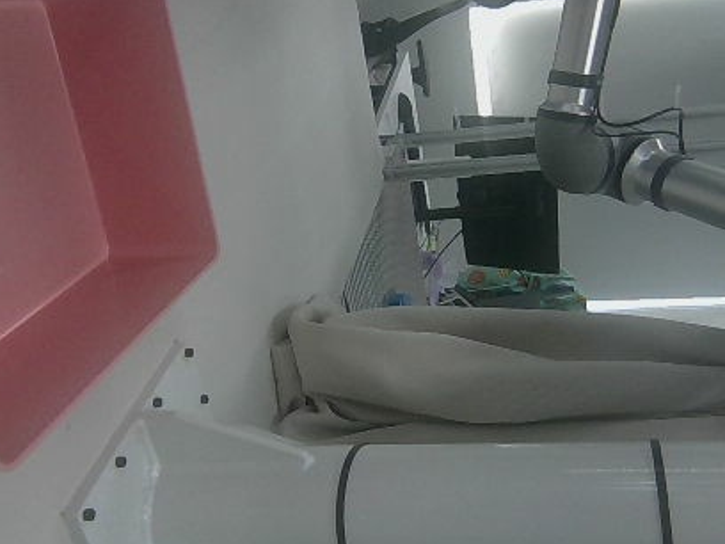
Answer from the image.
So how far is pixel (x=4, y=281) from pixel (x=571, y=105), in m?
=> Around 0.961 m
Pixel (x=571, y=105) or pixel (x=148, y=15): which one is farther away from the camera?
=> Pixel (x=571, y=105)
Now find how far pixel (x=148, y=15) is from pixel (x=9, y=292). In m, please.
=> Around 0.236 m
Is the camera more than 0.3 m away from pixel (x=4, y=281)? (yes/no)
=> Yes
